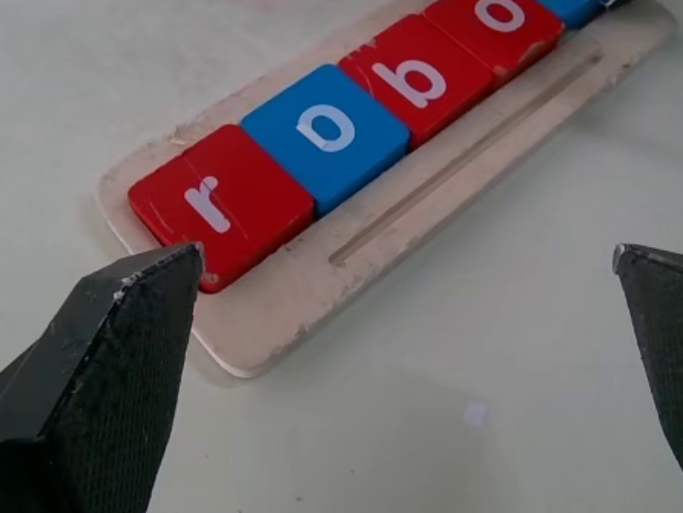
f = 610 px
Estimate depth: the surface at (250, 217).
5.3 in.

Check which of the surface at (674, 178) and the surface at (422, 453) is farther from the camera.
The surface at (674, 178).

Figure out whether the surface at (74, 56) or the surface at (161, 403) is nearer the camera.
The surface at (161, 403).

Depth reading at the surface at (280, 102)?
5.9 in.

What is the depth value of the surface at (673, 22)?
7.3 in.

